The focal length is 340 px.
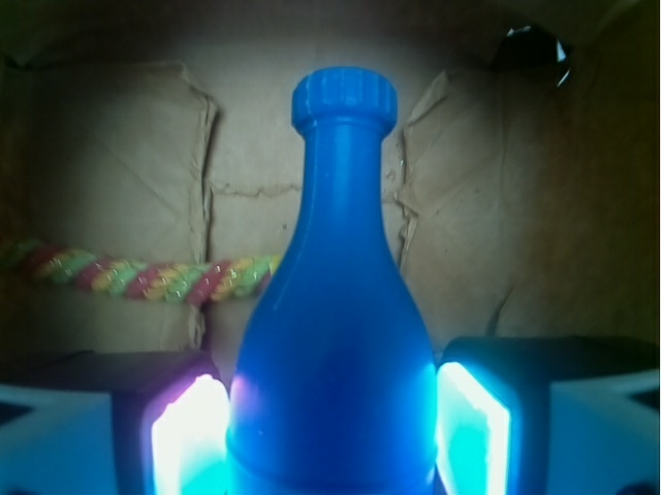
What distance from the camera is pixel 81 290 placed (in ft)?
0.608

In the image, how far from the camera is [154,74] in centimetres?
18.6

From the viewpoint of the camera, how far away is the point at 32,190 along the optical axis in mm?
183

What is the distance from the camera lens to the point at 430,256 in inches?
7.19

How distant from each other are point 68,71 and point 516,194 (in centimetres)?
26.1

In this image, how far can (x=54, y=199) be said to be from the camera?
0.184 meters

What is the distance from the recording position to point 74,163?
0.607 ft

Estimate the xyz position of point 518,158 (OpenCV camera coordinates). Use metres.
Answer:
(0.109, -0.050, 0.176)

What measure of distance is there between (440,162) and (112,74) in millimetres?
190

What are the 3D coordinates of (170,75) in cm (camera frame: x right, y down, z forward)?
(-8.1, -10.0, 18.6)

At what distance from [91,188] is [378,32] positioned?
0.179m

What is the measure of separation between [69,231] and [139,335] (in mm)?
71

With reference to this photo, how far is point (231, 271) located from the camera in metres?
0.186

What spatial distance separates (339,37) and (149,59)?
106 millimetres

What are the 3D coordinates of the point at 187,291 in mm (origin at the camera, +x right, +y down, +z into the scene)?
(-69, 21, 184)

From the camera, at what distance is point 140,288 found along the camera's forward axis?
18.5 centimetres

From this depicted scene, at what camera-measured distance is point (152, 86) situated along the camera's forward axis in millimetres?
189

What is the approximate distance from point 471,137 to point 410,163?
1.37 inches
